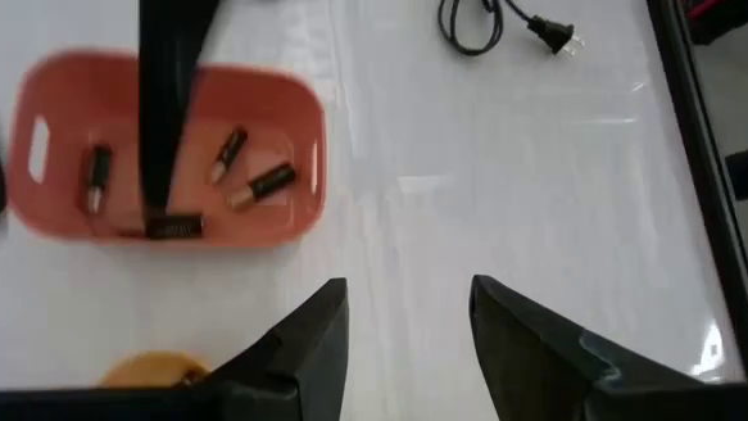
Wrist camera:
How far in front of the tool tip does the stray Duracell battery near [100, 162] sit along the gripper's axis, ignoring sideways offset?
15.6 cm

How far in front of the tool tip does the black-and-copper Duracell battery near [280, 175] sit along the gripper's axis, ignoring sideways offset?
17.6 cm

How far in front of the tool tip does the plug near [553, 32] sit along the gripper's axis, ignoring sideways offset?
30.6 cm

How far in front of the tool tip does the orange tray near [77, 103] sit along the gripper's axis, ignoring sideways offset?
15.2 cm

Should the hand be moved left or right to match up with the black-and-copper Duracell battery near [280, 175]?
left

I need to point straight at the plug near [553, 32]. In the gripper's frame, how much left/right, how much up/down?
right by 14.5 cm and up by 9.0 cm

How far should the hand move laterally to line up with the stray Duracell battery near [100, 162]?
left by 17.7 cm

